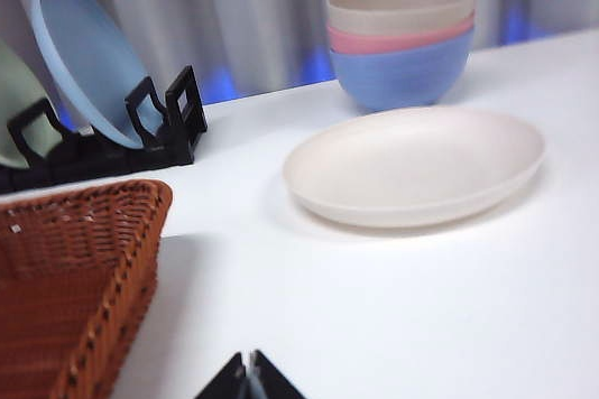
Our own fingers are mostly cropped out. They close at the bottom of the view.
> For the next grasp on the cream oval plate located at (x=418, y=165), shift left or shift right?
Right.
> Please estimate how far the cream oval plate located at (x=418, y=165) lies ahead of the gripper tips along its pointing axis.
0.34m.
